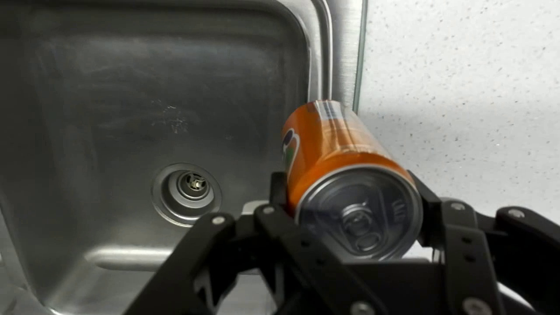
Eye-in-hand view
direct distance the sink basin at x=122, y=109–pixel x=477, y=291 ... 19.0 in
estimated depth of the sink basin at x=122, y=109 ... 18.1 in
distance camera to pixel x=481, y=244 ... 3.6 in
